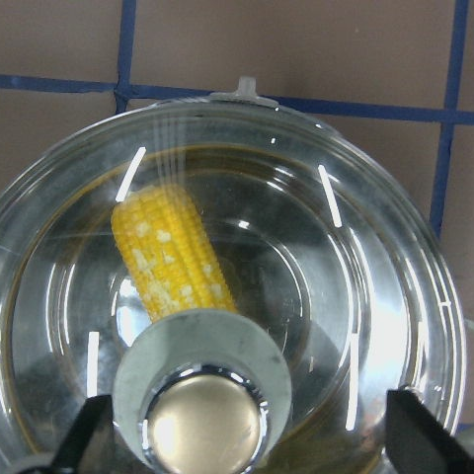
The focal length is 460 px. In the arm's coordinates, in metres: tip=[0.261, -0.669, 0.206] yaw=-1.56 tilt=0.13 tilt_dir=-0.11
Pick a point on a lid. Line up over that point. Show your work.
Lid: at (220, 202)
Going straight down, the gripper lands at: (246, 402)
Offset right in the image ≈ -0.004 m
Offset up in the image ≈ 0.079 m
Image right, in the arm's axes = (cos(yaw), sin(yaw)) = (cos(-1.56), sin(-1.56)) = (0.011, -1.000)
Image up, in the arm's axes = (-sin(yaw), cos(yaw)) = (1.000, 0.011)
Move = offset right × image right + offset up × image up = -0.004 × (0.011, -1.000) + 0.079 × (1.000, 0.011) = (0.079, 0.005) m
Goal = tip + move = (0.261, -0.669) + (0.079, 0.005) = (0.340, -0.664) m
Length of the move = √(0.079² + 0.005²) = 0.079 m
Lined up before moving (within 0.02 m)? 0.079 ≥ 0.02, so no
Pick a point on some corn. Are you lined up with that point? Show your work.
Corn: at (163, 242)
Going straight down, the gripper lands at: (246, 402)
Offset right in the image ≈ -0.036 m
Offset up in the image ≈ 0.057 m
Image right, in the arm's axes = (cos(yaw), sin(yaw)) = (cos(-1.56), sin(-1.56)) = (0.011, -1.000)
Image up, in the arm's axes = (-sin(yaw), cos(yaw)) = (1.000, 0.011)
Move = offset right × image right + offset up × image up = -0.036 × (0.011, -1.000) + 0.057 × (1.000, 0.011) = (0.057, 0.037) m
Goal = tip + move = (0.261, -0.669) + (0.057, 0.037) = (0.318, -0.632) m
Length of the move = √(0.057² + 0.037²) = 0.068 m
Lined up (within 0.02 m)? 0.068 ≥ 0.02, so no
